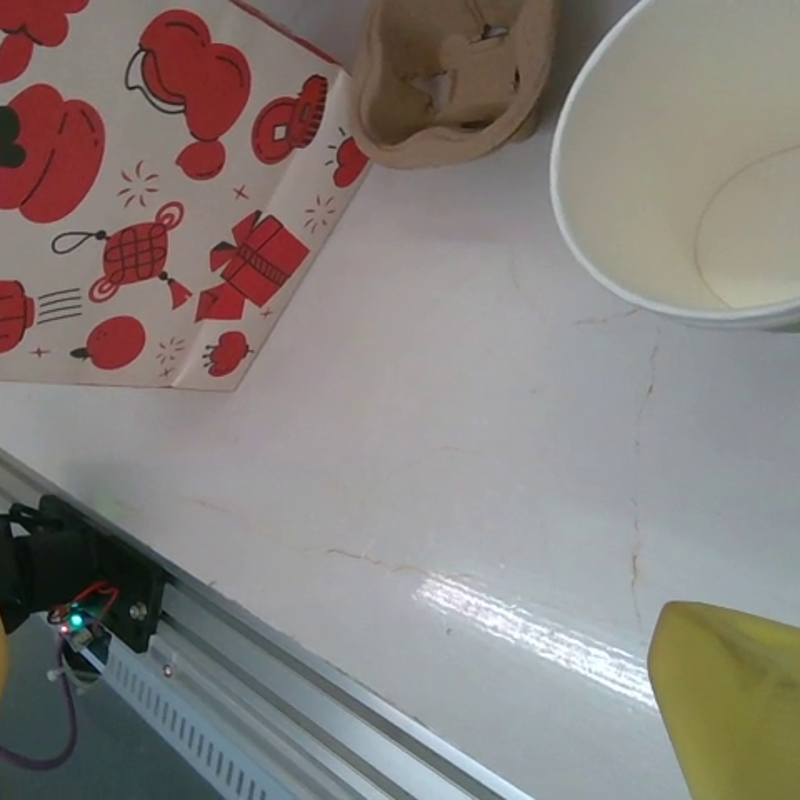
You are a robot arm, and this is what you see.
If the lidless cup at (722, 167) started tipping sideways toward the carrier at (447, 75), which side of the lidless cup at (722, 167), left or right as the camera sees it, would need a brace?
left
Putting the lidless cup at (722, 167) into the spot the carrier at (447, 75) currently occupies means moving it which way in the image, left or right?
left
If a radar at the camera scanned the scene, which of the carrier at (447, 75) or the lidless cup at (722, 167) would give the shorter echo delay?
the lidless cup
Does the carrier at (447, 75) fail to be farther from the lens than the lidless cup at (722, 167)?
no
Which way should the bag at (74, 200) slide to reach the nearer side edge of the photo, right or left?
left
